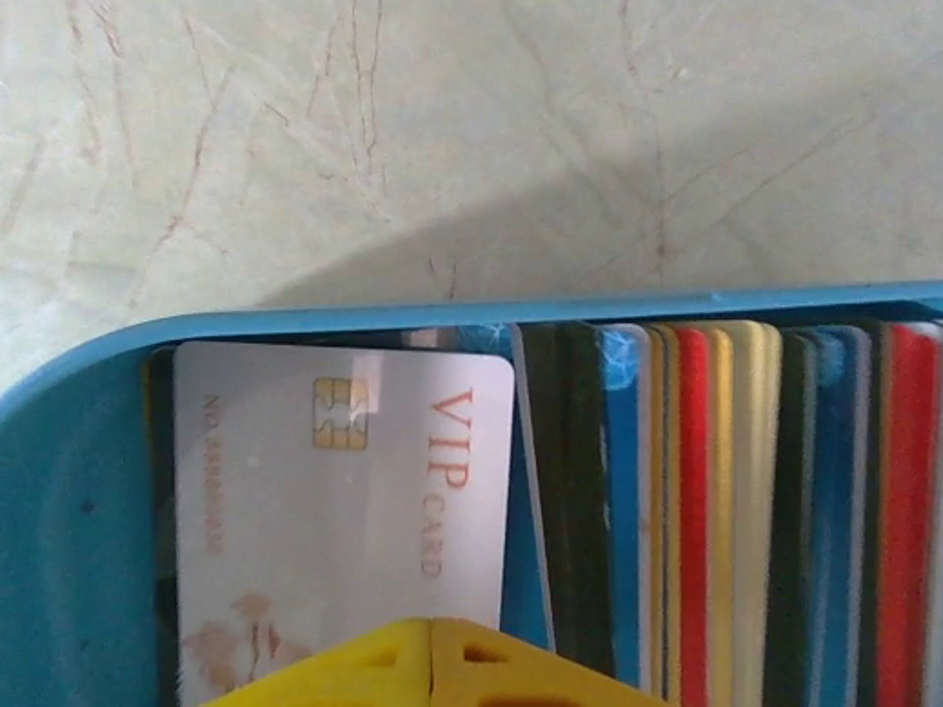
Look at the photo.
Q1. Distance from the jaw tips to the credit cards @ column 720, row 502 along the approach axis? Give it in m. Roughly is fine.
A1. Around 0.03 m.

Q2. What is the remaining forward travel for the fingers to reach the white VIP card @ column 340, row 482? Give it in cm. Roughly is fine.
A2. Around 3 cm.

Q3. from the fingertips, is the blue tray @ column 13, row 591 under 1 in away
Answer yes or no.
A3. No.

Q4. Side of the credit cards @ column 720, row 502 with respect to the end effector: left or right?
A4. Right.

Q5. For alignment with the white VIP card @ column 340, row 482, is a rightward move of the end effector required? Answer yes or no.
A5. No.

